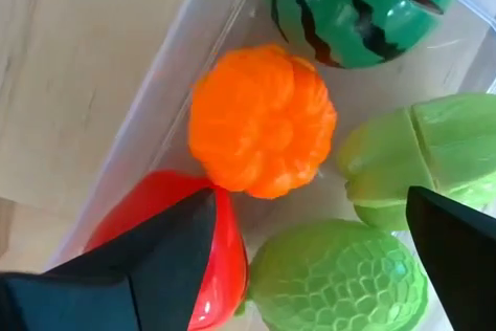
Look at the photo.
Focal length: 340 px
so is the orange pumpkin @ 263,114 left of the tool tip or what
Yes
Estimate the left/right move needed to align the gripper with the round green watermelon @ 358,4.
Right 10 mm
